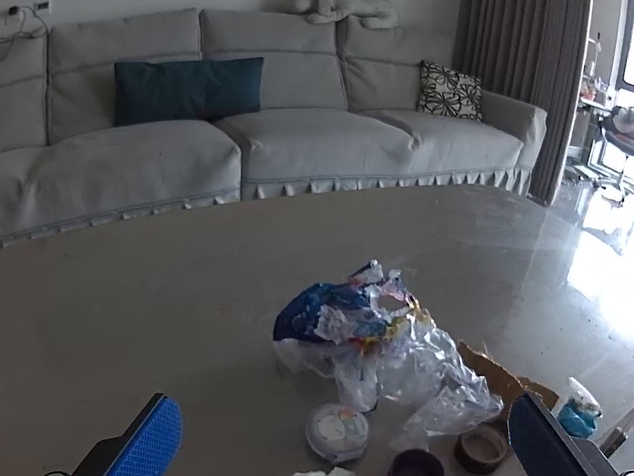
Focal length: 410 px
**Question:** Camera stays still; the brown tape roll moves. Right or left to be horizontally centred?
**Answer:** left

**Question:** Taking the brown tape roll as the fixed target, in which direction, right or left, must the round printed lid travel within the frame?
**Answer:** right

**Question:** Looking at the gripper camera image, is the round printed lid narrower than 10 centimetres? Answer yes or no.
**Answer:** yes

